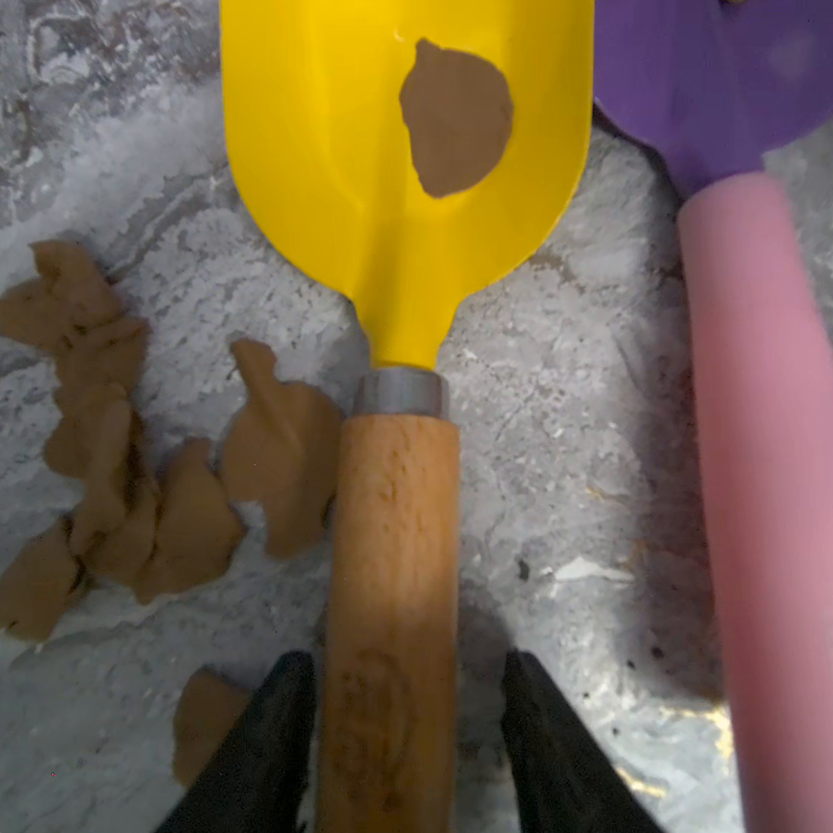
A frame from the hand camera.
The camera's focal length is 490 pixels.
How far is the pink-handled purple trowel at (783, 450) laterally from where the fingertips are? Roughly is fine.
6 cm to the right or so.
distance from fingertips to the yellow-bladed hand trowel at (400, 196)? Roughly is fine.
Something like 9 cm.
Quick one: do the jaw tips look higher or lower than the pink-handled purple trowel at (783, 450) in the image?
The jaw tips are lower in the image.
